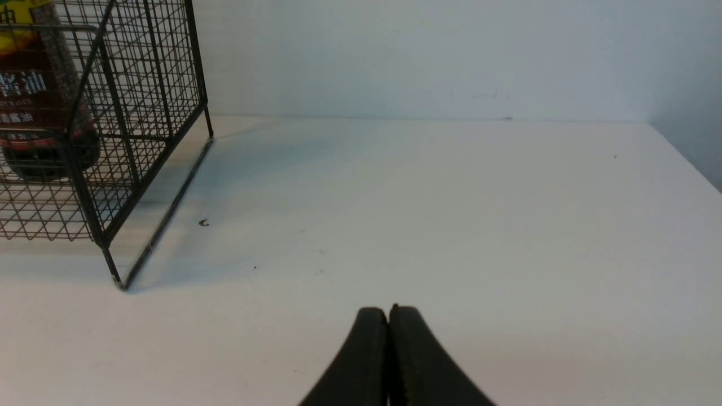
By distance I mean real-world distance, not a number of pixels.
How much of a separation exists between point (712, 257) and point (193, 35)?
0.502 m

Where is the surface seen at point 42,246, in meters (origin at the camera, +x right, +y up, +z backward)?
(-0.233, -0.029, -0.376)

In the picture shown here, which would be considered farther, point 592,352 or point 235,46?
point 235,46

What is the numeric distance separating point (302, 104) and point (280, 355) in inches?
14.60

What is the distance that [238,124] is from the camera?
59.2cm

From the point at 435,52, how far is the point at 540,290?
1.026 ft

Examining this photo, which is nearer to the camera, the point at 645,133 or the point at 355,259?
the point at 355,259

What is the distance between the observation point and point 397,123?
60.3 centimetres

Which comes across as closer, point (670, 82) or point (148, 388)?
point (148, 388)

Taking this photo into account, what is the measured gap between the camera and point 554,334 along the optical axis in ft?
0.340

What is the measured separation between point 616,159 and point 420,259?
0.275 m

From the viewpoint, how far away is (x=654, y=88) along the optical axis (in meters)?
0.582

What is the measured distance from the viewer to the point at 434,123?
23.78 inches

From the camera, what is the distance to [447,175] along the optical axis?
496mm

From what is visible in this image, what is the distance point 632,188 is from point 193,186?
407 millimetres

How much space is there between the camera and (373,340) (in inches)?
3.66

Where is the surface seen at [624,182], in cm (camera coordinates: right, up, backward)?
(25.1, 2.4, -48.8)

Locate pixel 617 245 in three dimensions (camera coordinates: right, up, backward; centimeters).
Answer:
(20.3, -3.0, -40.6)

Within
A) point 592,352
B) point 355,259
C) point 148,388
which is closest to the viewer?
point 592,352

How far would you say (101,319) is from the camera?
0.326m

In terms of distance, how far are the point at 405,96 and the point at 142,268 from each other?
0.357 metres

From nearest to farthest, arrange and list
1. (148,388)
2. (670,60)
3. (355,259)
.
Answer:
(148,388), (355,259), (670,60)

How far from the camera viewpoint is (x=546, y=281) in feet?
1.209
